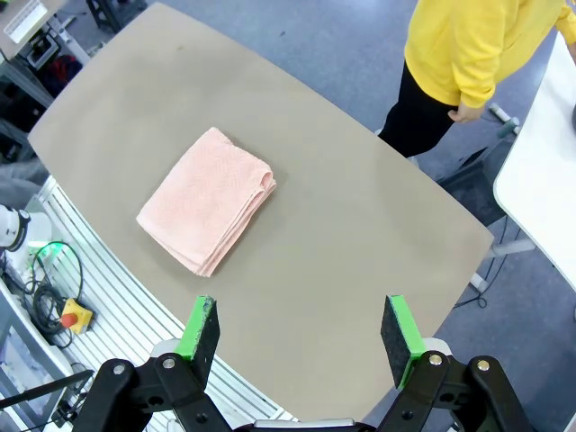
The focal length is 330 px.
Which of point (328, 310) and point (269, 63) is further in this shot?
point (269, 63)

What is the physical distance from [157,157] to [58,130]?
1.221 feet

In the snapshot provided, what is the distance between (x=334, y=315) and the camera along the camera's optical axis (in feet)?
2.14

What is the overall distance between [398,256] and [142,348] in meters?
0.70

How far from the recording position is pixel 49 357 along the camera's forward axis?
71.4cm

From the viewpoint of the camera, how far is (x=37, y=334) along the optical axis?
2.403ft

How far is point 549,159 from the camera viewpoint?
2.308 feet

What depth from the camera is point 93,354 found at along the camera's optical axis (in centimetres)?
78.2

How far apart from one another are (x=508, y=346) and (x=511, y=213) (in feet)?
3.94

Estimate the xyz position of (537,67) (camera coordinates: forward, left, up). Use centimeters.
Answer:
(175.5, -188.3, 117.2)

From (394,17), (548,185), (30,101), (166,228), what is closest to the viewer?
(166,228)

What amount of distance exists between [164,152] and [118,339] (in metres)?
0.53

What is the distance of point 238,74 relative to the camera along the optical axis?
75.8 cm

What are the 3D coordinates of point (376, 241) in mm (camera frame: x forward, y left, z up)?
(676, -185, -43)

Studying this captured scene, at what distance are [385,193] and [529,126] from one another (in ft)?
1.70

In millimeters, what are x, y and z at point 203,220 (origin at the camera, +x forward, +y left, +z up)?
(637, 171, 3)

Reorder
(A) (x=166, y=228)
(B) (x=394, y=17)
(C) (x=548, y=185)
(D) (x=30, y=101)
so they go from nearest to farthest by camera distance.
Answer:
1. (A) (x=166, y=228)
2. (C) (x=548, y=185)
3. (D) (x=30, y=101)
4. (B) (x=394, y=17)

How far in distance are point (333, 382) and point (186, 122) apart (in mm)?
678

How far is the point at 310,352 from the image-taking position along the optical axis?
639 millimetres

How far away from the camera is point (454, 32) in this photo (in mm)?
531

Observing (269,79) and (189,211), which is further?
(269,79)

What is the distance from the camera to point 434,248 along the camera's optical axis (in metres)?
0.67

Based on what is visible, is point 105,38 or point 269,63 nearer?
point 269,63
